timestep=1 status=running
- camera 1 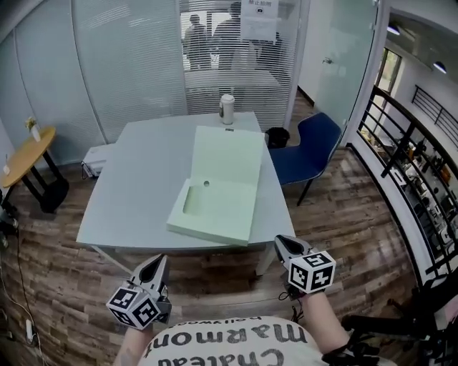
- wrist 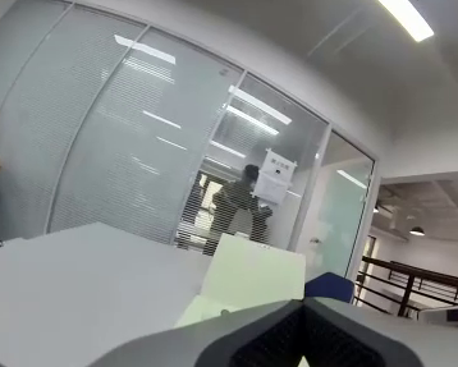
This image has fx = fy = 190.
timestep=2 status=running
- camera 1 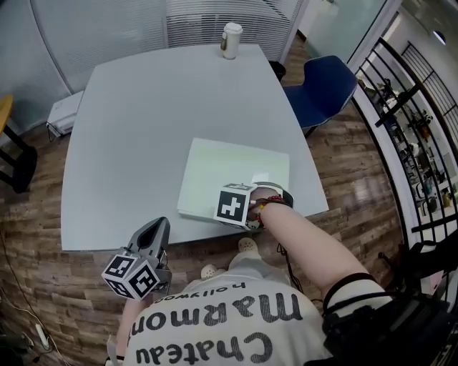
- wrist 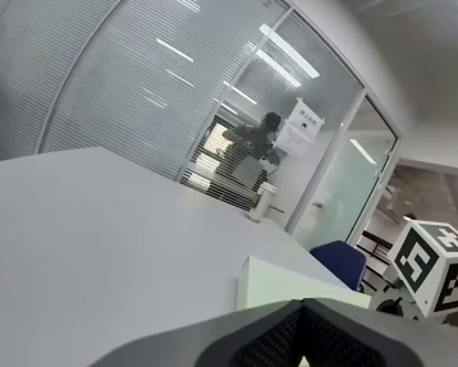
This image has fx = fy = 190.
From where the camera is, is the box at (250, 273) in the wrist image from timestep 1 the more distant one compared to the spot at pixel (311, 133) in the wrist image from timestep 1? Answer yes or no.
no
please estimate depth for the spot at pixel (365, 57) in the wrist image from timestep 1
Close to 2.02 m.
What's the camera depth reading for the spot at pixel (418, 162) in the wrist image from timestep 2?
The spot at pixel (418, 162) in the wrist image from timestep 2 sits about 1.77 m away.
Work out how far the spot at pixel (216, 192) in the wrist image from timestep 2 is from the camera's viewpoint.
It's 1.58 m away.
